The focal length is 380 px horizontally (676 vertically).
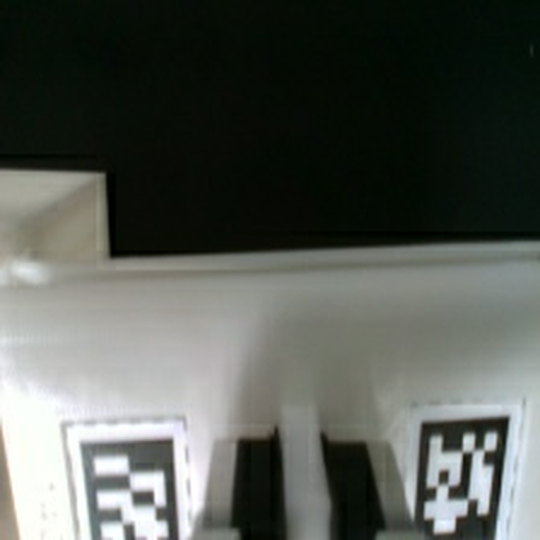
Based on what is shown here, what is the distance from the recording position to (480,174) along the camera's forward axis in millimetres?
135

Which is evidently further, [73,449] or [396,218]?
[396,218]

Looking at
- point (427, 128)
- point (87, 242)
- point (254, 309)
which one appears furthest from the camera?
point (427, 128)

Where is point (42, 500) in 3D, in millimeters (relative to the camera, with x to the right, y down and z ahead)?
(-53, 30, 88)

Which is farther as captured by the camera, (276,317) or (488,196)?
(488,196)

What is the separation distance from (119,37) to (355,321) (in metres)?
0.095

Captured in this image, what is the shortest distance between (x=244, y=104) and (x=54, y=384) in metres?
0.075

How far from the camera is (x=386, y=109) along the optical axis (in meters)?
0.131

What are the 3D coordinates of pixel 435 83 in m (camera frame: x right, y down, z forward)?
(0.055, -0.035, 0.130)

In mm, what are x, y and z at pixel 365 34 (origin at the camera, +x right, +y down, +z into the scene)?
(30, -43, 127)

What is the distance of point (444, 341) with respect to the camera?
0.277ft

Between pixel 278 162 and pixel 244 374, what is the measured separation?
60 mm

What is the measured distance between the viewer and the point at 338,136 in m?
0.132

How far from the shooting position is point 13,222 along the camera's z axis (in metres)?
0.094

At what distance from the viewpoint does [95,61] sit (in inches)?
4.99

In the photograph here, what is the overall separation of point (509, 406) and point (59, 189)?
11.9 cm

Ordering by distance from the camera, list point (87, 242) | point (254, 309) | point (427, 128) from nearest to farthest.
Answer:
point (254, 309) < point (87, 242) < point (427, 128)

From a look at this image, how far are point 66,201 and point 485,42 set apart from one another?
0.440 feet

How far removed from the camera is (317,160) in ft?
0.438

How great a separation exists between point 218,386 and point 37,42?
0.096 meters

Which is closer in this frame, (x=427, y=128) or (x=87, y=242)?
(x=87, y=242)

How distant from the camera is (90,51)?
126 mm

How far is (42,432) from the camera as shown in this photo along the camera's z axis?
0.085 m
